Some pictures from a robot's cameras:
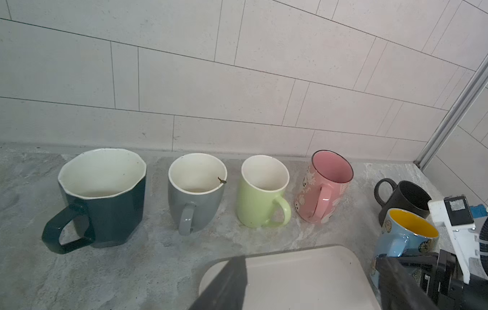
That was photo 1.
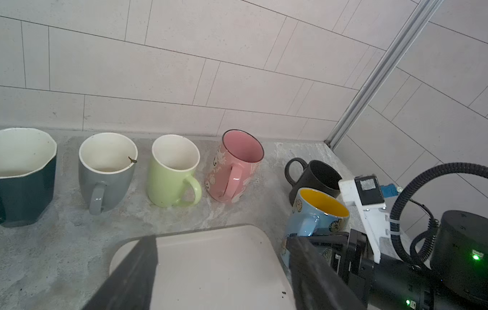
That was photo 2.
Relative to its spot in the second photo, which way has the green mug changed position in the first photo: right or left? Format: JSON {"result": "right"}
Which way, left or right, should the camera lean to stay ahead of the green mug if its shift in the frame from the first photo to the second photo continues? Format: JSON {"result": "left"}
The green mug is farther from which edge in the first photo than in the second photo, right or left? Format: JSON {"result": "left"}
